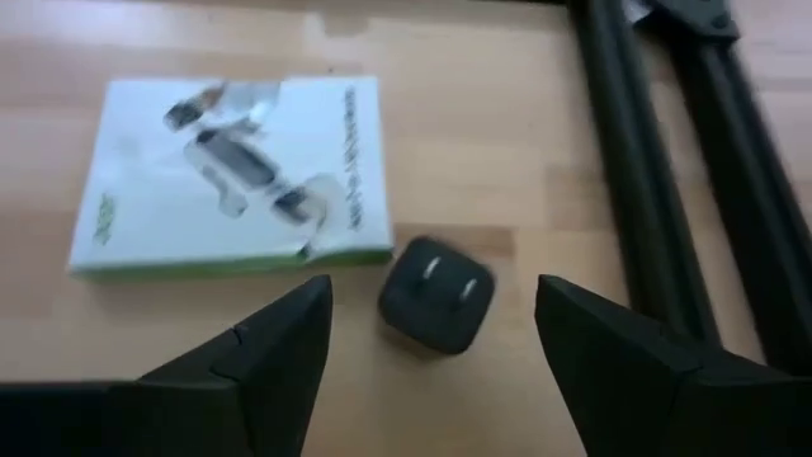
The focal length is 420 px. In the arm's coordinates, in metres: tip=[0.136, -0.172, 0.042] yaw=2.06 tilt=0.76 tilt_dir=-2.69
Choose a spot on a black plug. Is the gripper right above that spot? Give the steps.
Black plug: pixel (437, 309)
Where the gripper would land: (427, 323)
Error right in the image ≈ 0.004 m
Error up in the image ≈ 0.005 m
Image right, in the arm's axes = (cos(yaw), sin(yaw)) = (cos(2.06), sin(2.06)) = (-0.470, 0.883)
Image up, in the arm's axes = (-sin(yaw), cos(yaw)) = (-0.883, -0.470)
Move = error right * image right + error up * image up = 0.004 * (-0.470, 0.883) + 0.005 * (-0.883, -0.470) = (-0.006, 0.001) m
Goal = tip + move = (0.136, -0.172) + (-0.006, 0.001) = (0.130, -0.171) m
Distance to move = sqrt((-0.006)^2 + 0.001^2) = 0.006 m
Lined up (within 0.02 m)? 0.006 < 0.02, so yes
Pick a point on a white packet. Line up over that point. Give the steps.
White packet: pixel (235, 177)
Where the gripper would land: (427, 323)
Error right in the image ≈ -0.077 m
Error up in the image ≈ 0.058 m
Image right, in the arm's axes = (cos(yaw), sin(yaw)) = (cos(2.06), sin(2.06)) = (-0.470, 0.883)
Image up, in the arm's axes = (-sin(yaw), cos(yaw)) = (-0.883, -0.470)
Move = error right * image right + error up * image up = -0.077 * (-0.470, 0.883) + 0.058 * (-0.883, -0.470) = (-0.015, -0.095) m
Goal = tip + move = (0.136, -0.172) + (-0.015, -0.095) = (0.121, -0.267) m
Distance to move = sqrt((-0.015)^2 + (-0.095)^2) = 0.096 m
Already lined up (within 0.02 m)? 0.096 >= 0.02, so no
